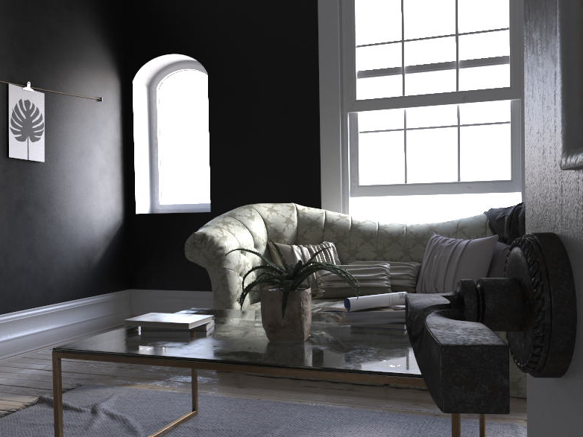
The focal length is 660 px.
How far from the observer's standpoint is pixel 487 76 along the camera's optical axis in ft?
17.4

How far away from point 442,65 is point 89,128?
10.3 feet

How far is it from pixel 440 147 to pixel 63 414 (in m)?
3.57

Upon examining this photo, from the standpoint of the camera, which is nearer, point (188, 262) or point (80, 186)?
point (80, 186)

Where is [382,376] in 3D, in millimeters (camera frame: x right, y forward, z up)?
(270, 1980, -473)

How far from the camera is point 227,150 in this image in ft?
20.2

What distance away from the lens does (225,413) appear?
11.2 feet

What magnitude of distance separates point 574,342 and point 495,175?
5.25m

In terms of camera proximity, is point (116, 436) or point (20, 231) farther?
point (20, 231)

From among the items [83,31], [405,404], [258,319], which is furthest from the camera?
[83,31]

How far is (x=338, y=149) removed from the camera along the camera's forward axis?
5662 mm

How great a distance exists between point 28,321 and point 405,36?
3825mm

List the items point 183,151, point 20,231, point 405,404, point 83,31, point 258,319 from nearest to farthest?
1. point 258,319
2. point 405,404
3. point 20,231
4. point 83,31
5. point 183,151

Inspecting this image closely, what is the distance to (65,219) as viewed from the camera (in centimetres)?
563

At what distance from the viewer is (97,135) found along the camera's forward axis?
609 cm

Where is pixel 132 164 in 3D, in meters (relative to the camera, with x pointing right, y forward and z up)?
(-1.58, 6.51, 0.53)

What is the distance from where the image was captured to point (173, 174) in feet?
22.1

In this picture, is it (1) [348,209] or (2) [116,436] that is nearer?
(2) [116,436]

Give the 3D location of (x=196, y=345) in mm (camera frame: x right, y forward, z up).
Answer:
(-349, 2405, -469)

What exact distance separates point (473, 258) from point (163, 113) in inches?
146

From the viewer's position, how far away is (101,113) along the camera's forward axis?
20.2 ft

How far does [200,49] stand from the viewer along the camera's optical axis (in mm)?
6246

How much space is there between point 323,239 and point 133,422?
7.54 feet
